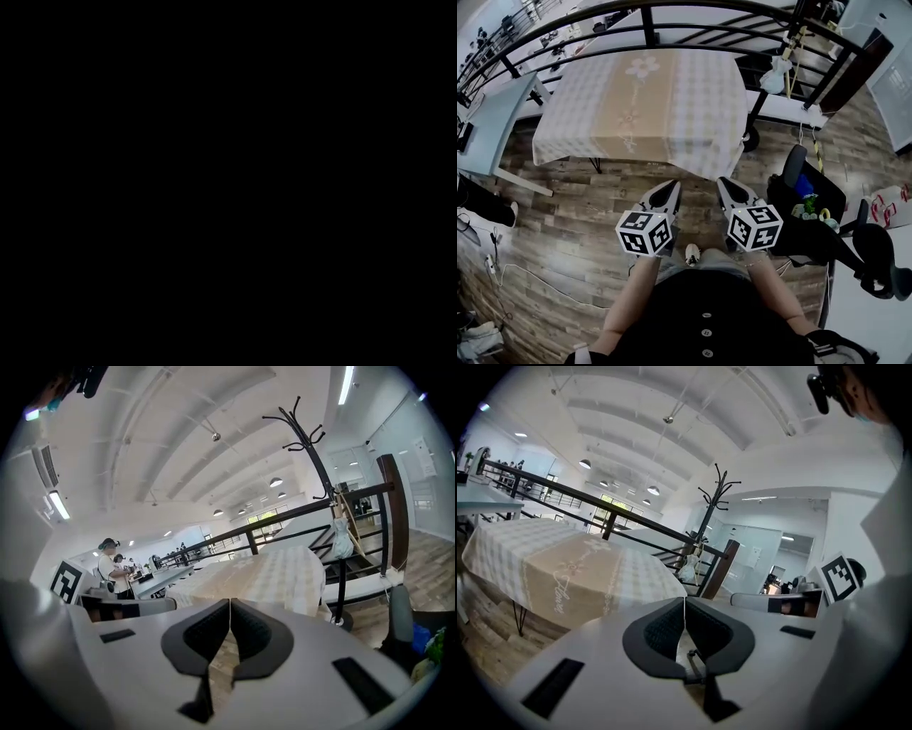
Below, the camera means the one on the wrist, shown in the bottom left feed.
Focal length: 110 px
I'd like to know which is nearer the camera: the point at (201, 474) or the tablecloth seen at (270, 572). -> the tablecloth seen at (270, 572)
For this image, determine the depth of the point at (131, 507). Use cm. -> 323.3 cm
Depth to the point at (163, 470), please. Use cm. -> 272.9 cm
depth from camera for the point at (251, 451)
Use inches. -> 121.5 in
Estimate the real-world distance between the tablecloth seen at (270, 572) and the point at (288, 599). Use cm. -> 23.5 cm
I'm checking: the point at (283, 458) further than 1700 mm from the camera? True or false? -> true
